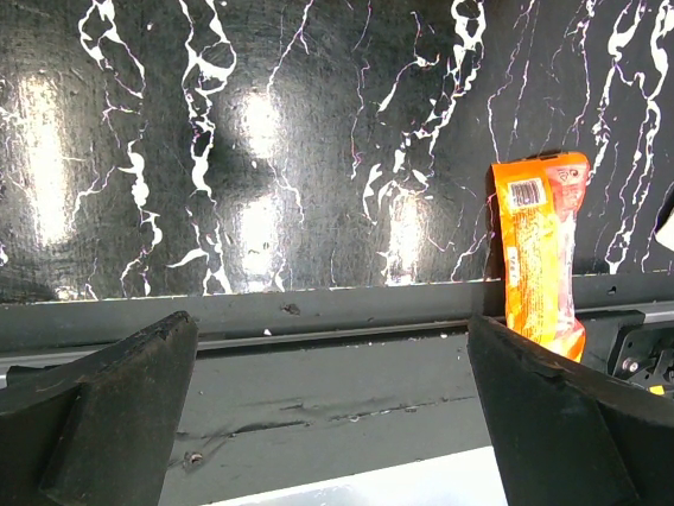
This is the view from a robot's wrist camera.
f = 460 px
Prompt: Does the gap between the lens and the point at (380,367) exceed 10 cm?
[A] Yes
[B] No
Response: A

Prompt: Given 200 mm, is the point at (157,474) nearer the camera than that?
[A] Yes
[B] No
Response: A

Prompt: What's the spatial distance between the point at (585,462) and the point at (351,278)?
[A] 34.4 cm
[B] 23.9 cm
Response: B

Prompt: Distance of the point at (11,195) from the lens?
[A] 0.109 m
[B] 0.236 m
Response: B

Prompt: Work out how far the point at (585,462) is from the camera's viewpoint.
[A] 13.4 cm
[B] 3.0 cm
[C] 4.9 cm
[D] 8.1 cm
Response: D

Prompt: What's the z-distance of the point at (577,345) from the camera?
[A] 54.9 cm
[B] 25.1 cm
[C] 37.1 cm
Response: C

